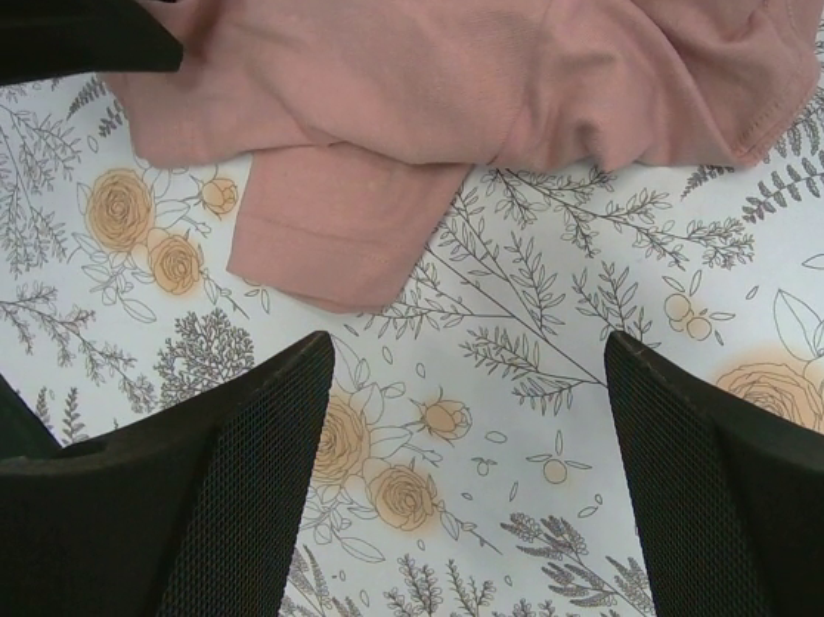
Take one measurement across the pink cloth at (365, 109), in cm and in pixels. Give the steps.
True size ≈ 26.6 cm
Endpoints: (127, 109), (798, 109)
Size in pixels = 798 − 127 = 671 px
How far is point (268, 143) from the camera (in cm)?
23.8
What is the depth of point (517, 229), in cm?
22.2
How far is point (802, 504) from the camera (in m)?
0.061
